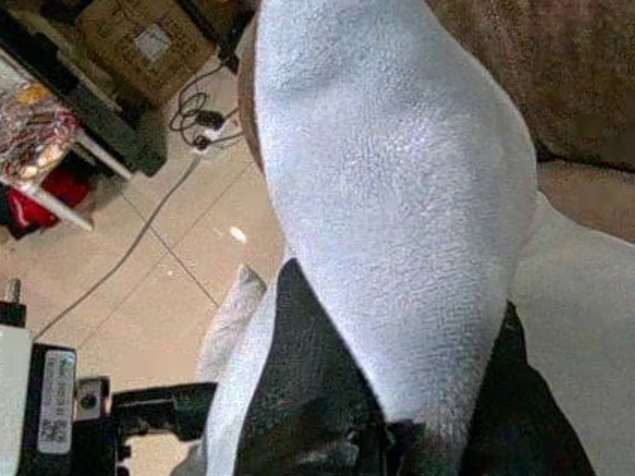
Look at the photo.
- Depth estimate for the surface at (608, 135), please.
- 0.567 meters.
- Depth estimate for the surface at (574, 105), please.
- 0.571 meters.
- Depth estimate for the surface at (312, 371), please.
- 0.063 meters.
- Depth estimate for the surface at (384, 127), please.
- 0.066 meters.
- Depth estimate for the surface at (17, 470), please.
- 0.144 meters.
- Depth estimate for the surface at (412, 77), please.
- 0.066 meters.
